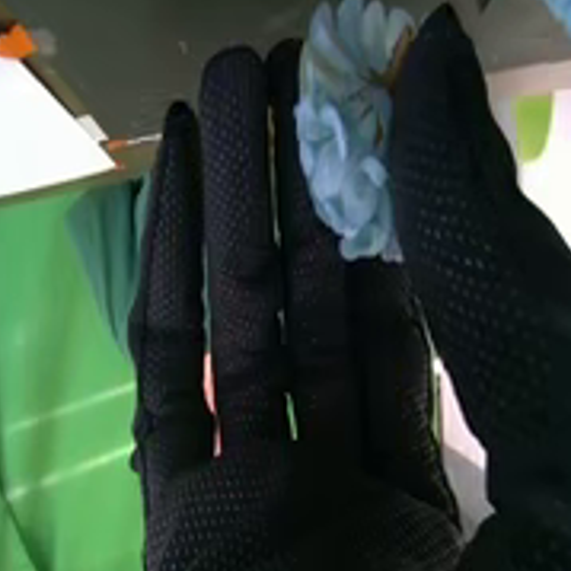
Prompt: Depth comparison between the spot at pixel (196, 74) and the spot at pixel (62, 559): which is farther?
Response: spot at pixel (62, 559)

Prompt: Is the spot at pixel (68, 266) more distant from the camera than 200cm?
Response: No.

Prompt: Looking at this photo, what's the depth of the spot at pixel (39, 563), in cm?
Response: 116.2

